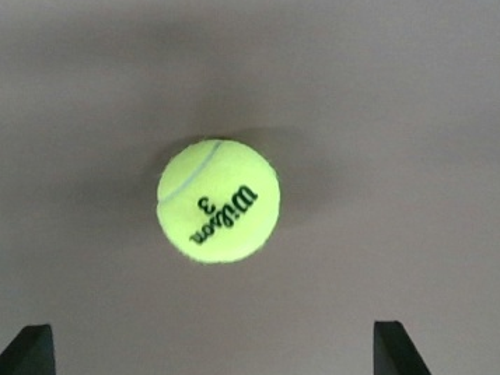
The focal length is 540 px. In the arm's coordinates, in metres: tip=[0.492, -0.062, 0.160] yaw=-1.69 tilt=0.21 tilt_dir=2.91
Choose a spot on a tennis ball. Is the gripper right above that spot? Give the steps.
Tennis ball: pixel (220, 189)
Going straight down, the gripper lands at: (230, 182)
Gap right in the picture ≈ -0.005 m
Gap up in the picture ≈ -0.003 m
Picture right, in the arm's axes = (cos(yaw), sin(yaw)) = (cos(-1.69), sin(-1.69)) = (-0.119, -0.993)
Picture up, in the arm's axes = (-sin(yaw), cos(yaw)) = (0.993, -0.119)
Move = gap right × picture right + gap up × picture up = -0.005 × (-0.119, -0.993) + (-0.003) × (0.993, -0.119) = (-0.002, 0.005) m
New position = tip + move = (0.492, -0.062) + (-0.002, 0.005) = (0.490, -0.057) m
Length of the move = √((-0.002)² + 0.005²) = 0.005 m
Lined up (within 0.02 m)? 0.005 < 0.02, so yes
